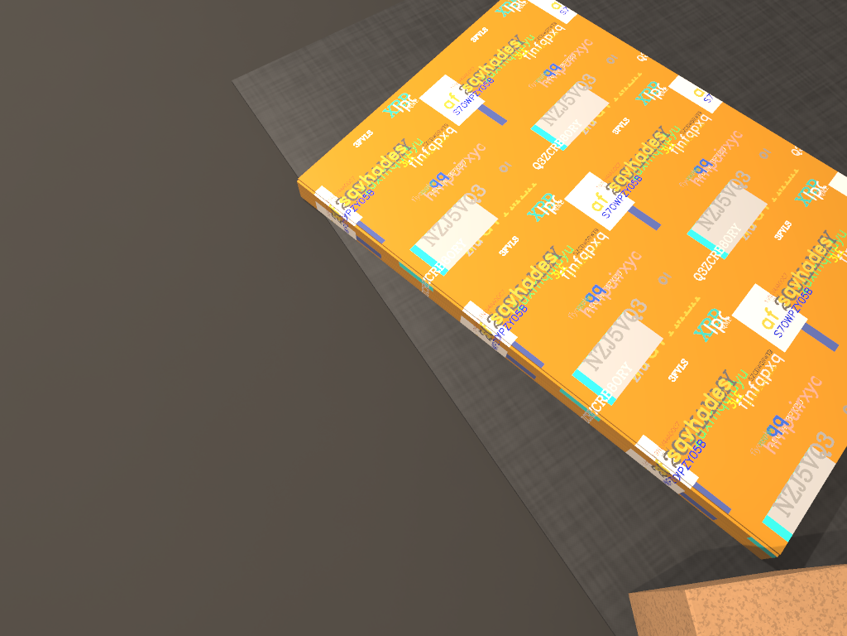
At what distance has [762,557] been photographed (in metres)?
0.24

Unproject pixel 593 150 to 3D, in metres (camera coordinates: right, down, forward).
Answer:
(0.076, -0.075, 0.298)

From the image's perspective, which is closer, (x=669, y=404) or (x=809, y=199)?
(x=669, y=404)

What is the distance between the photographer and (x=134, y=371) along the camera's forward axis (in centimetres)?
26.9

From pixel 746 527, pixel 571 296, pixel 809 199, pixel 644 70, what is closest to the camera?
pixel 746 527

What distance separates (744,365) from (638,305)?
0.04m

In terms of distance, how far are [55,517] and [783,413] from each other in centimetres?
27.4

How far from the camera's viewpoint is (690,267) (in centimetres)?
27.6

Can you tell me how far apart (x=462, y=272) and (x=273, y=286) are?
8.1 cm

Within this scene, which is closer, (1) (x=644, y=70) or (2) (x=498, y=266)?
(2) (x=498, y=266)

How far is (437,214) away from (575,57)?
11.0 centimetres

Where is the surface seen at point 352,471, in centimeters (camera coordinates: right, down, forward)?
(-2.7, 5.8, 25.5)

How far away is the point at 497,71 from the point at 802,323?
17.3cm

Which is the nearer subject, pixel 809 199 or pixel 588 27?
pixel 809 199

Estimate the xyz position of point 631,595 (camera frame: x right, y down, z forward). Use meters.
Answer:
(0.073, 0.097, 0.234)

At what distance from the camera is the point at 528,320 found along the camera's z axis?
10.44 inches

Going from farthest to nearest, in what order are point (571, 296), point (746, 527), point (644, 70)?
point (644, 70) > point (571, 296) > point (746, 527)

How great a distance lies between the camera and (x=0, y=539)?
0.24 m

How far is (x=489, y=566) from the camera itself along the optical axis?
0.24 metres

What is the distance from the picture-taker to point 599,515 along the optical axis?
0.25 metres

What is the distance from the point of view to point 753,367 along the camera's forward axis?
10.19 inches

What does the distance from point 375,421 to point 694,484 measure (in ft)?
0.39

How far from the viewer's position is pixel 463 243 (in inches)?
10.96
